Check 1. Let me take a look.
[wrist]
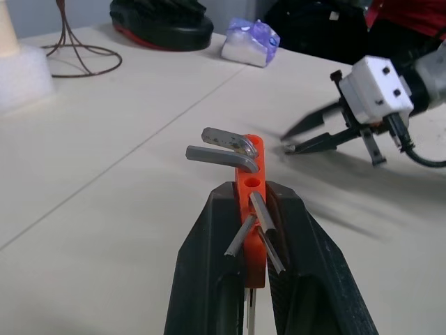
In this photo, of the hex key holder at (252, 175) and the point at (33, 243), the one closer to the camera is the hex key holder at (252, 175).
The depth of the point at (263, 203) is 0.076 m.
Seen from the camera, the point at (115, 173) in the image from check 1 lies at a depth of 0.249 m.
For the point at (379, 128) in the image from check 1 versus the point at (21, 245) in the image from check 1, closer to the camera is the point at (21, 245) in the image from check 1.
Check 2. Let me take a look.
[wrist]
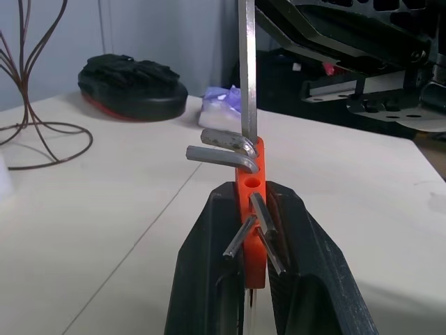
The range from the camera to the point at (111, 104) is 0.504 m.
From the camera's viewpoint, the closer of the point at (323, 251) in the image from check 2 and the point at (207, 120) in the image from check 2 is the point at (323, 251) in the image from check 2.
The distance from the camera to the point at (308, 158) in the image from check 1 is 0.300 m.
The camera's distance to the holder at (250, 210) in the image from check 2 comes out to 0.076 m.
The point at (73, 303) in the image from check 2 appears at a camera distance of 0.206 m.
